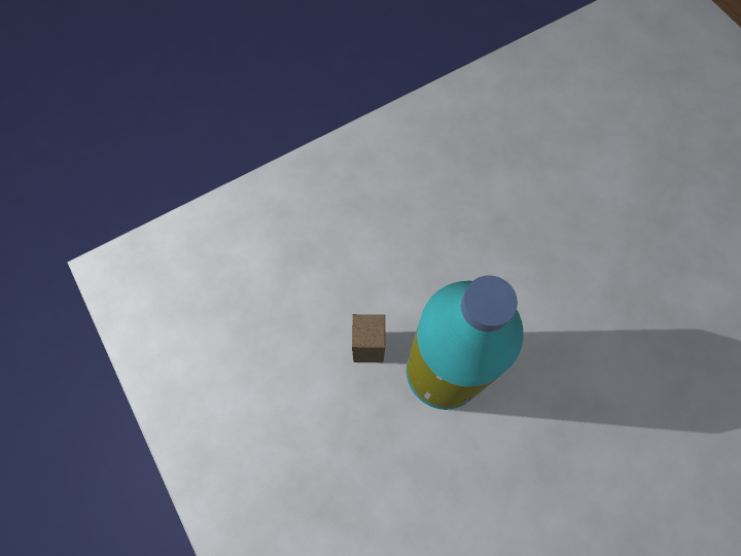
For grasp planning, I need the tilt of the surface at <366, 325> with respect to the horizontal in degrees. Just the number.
0
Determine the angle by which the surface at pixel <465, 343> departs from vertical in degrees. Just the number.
28
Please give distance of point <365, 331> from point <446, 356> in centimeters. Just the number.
11
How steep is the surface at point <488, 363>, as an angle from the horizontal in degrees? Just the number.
62
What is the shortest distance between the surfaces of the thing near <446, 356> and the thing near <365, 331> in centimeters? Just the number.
2
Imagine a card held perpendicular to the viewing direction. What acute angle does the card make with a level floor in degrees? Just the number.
20
